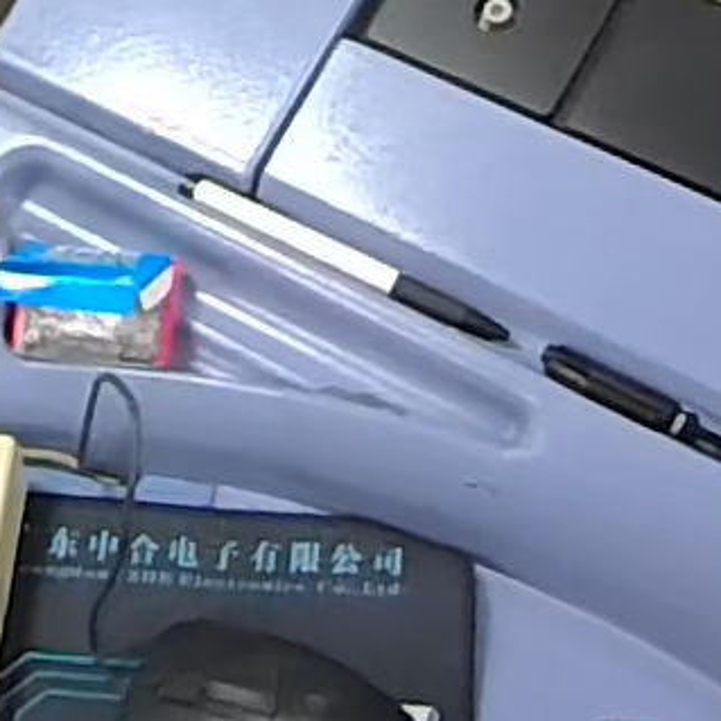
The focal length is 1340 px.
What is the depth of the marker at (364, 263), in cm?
49.1
